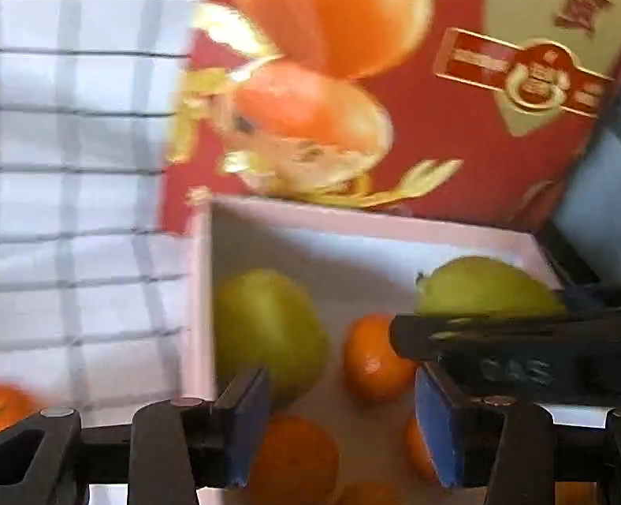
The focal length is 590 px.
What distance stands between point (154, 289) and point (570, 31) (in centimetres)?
26.2

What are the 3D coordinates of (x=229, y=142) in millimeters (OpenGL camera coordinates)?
(-42, 57, -302)

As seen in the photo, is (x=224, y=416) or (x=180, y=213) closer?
(x=224, y=416)

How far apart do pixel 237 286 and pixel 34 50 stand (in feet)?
0.60

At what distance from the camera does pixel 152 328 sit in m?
0.30

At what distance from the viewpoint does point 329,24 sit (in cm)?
25.6

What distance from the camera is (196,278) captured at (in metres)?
0.24

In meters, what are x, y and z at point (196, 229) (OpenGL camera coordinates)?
(-0.053, 0.011, -0.271)

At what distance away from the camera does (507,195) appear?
1.084ft

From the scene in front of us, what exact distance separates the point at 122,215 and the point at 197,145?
6.6 cm

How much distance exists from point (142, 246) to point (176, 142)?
6.7cm

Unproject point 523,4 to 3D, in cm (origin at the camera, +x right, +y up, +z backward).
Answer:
(10.2, 11.9, -25.4)

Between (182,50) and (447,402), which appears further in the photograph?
(182,50)

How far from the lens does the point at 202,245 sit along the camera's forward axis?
25.8 centimetres

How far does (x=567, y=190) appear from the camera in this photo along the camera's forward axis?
1.317 ft

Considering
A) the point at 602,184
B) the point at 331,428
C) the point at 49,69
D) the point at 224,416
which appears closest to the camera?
the point at 224,416

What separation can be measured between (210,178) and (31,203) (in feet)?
0.33

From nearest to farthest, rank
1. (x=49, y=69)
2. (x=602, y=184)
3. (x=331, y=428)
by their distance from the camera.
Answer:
(x=331, y=428)
(x=49, y=69)
(x=602, y=184)

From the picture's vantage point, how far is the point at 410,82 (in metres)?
0.27

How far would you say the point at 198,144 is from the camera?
0.31 meters

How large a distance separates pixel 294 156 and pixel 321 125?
0.89 inches

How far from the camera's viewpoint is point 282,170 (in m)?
0.30

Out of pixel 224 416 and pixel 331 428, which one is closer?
pixel 224 416
